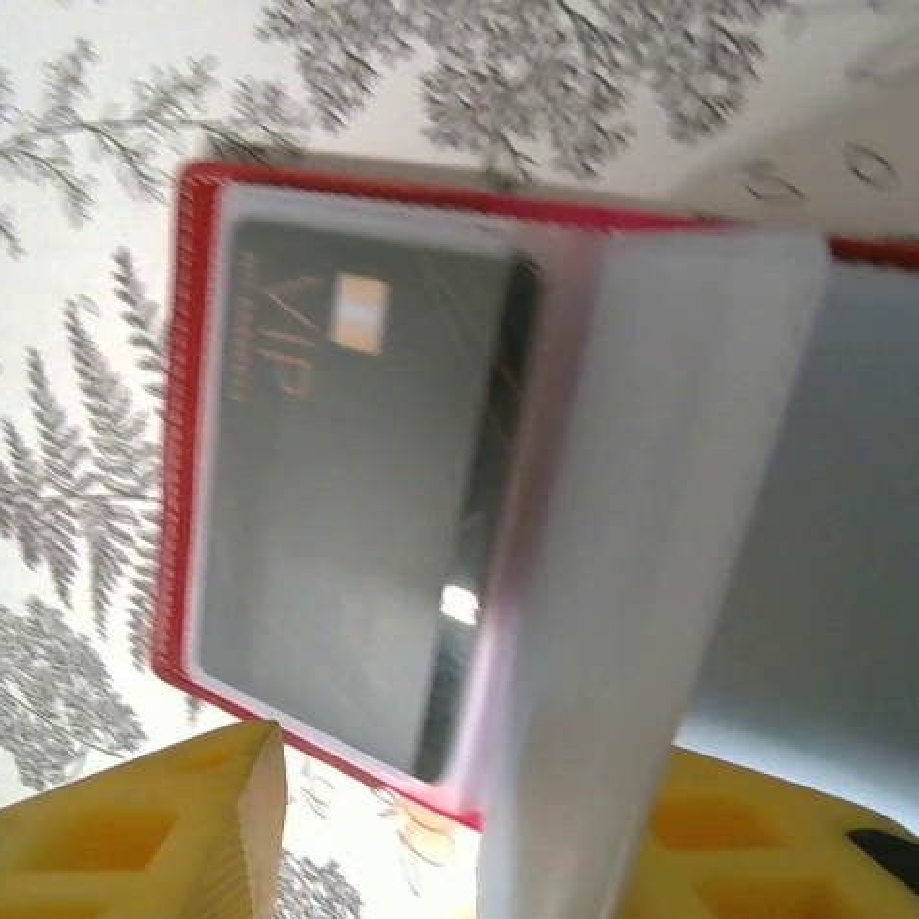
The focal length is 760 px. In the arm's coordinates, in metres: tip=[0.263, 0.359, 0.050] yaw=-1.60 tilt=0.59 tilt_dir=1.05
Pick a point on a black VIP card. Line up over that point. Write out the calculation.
Black VIP card: at (364, 416)
Going straight down, the gripper lands at: (499, 664)
Offset right in the picture ≈ -0.021 m
Offset up in the picture ≈ 0.037 m
Picture right, in the arm's axes = (cos(yaw), sin(yaw)) = (cos(-1.60), sin(-1.60)) = (-0.029, -1.000)
Picture up, in the arm's axes = (-sin(yaw), cos(yaw)) = (1.000, -0.029)
Move = offset right * picture right + offset up * picture up = -0.021 * (-0.029, -1.000) + 0.037 * (1.000, -0.029) = (0.038, 0.020) m
Target = tip + move = (0.263, 0.359) + (0.038, 0.020) = (0.301, 0.379) m
Distance to move = sqrt(0.038^2 + 0.020^2) = 0.043 m
Lined up before the move (within 0.02 m)? 0.043 >= 0.02, so no
